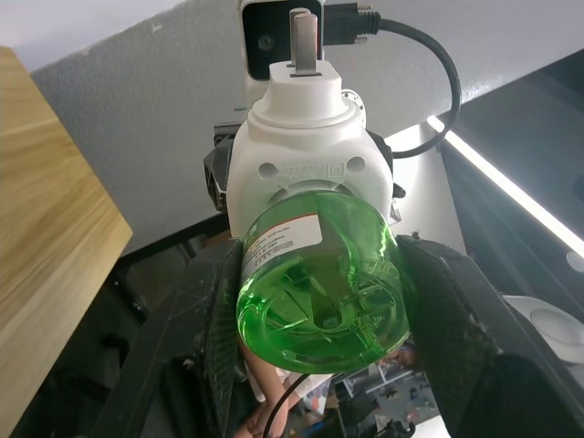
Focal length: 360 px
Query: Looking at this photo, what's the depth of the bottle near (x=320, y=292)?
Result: 8.3 cm
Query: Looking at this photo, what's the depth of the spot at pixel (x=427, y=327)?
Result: 7.9 cm
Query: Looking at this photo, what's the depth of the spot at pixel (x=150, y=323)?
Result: 6.6 cm
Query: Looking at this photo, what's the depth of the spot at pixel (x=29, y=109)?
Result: 48.3 cm
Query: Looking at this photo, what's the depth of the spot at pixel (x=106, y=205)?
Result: 57.6 cm
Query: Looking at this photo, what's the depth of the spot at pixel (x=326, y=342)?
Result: 8.9 cm
